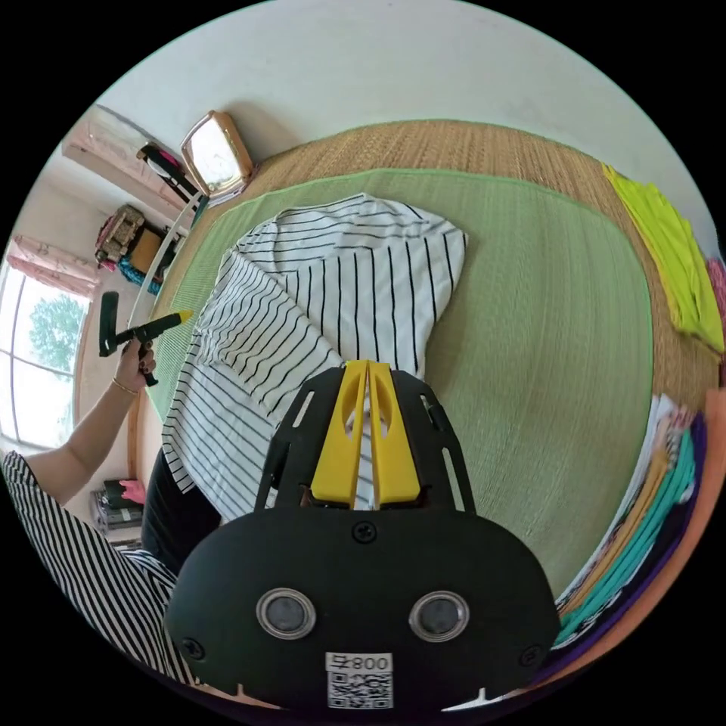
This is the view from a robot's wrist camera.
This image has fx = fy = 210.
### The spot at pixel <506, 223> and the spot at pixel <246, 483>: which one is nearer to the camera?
the spot at pixel <506, 223>

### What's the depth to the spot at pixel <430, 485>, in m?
0.061 metres

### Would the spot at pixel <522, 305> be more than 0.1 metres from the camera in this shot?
yep

